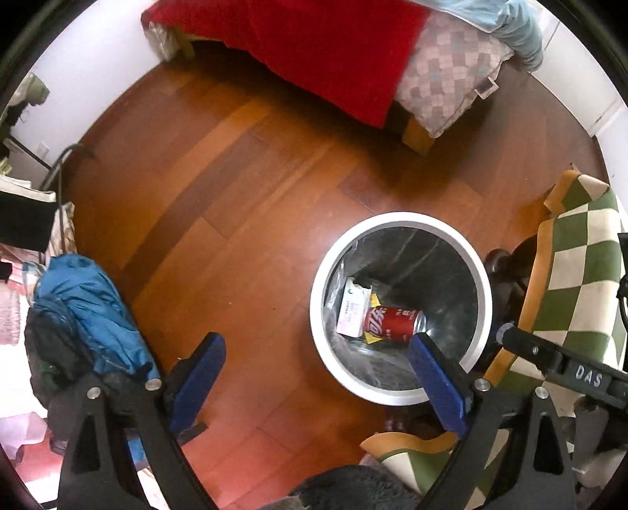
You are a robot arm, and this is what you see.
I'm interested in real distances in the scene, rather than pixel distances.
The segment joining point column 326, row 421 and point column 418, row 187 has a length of 66.5 cm.
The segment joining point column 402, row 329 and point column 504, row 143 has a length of 92.2 cm.
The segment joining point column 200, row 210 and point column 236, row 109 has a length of 42.5 cm.
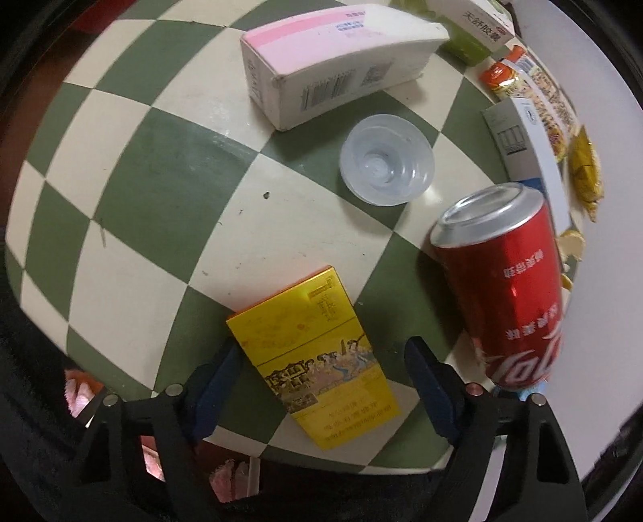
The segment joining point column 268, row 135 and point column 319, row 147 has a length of 1.9 cm.
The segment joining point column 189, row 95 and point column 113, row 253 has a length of 7.0 cm.
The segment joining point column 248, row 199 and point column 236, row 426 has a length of 9.5 cm.
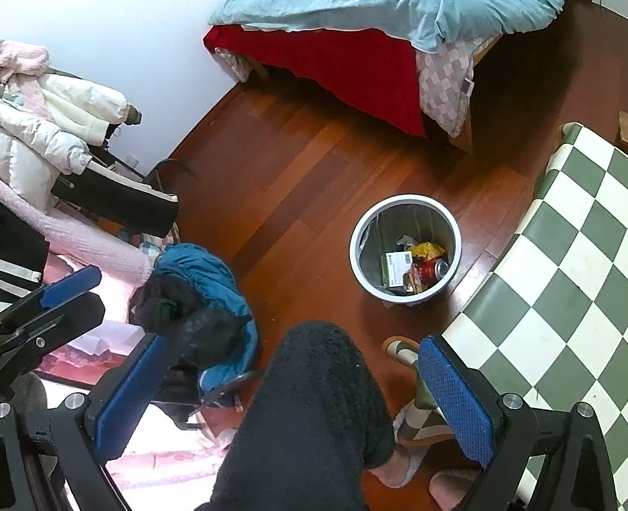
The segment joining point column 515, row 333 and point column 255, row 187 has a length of 121.0 cm.
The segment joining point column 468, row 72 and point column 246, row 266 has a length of 102.2 cm.
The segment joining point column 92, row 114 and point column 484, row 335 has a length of 137.8 cm.
